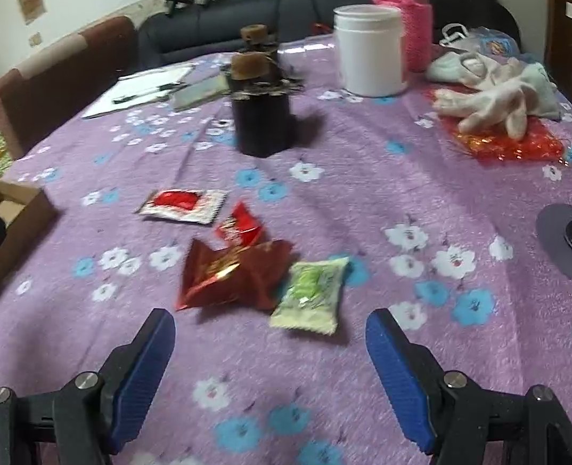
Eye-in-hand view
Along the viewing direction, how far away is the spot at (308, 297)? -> Looking through the camera, the spot at (308, 297) is about 6.5in away.
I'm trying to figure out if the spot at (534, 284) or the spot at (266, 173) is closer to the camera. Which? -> In the depth comparison of the spot at (534, 284) and the spot at (266, 173), the closer one is the spot at (534, 284).
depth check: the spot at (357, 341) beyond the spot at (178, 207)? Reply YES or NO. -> NO
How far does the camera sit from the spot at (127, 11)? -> The distance between the lens and the spot at (127, 11) is 58.0in.
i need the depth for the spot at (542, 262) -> The distance between the lens and the spot at (542, 262) is 6.7in.
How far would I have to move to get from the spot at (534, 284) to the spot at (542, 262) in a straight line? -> A straight line from the spot at (534, 284) to the spot at (542, 262) would be 0.9in long.
